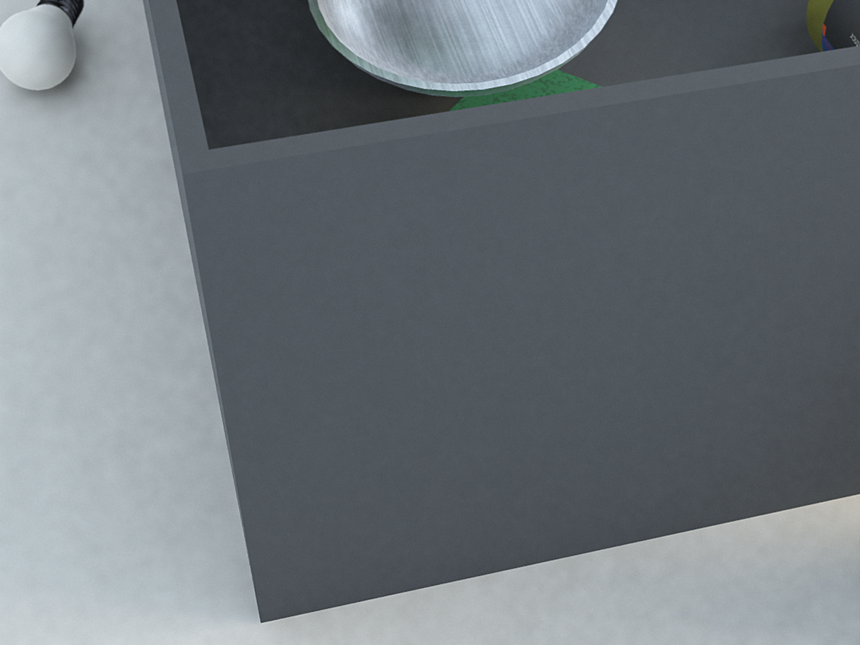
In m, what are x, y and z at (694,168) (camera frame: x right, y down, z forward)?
(0.059, -0.034, 0.313)

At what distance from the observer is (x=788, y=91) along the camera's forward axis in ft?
0.993

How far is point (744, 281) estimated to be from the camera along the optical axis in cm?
34.5

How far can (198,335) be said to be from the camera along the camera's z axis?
479mm

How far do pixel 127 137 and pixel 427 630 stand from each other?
9.77 inches

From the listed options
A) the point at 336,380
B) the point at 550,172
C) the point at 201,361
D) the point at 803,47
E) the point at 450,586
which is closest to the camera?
the point at 550,172

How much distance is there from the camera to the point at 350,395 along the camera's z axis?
1.116ft

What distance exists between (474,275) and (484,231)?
0.045 ft

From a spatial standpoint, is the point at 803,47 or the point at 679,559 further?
the point at 803,47

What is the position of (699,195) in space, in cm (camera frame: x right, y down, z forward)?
(6.1, -2.9, 31.9)

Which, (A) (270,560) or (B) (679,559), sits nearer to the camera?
(A) (270,560)

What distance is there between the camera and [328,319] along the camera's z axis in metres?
0.319

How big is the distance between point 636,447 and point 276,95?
247 mm

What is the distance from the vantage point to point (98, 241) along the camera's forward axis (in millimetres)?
511

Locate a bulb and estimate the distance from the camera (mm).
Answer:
(40, 44), 549 mm

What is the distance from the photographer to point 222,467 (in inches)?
17.36

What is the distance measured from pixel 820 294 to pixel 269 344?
141 mm

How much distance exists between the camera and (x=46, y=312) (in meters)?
0.487
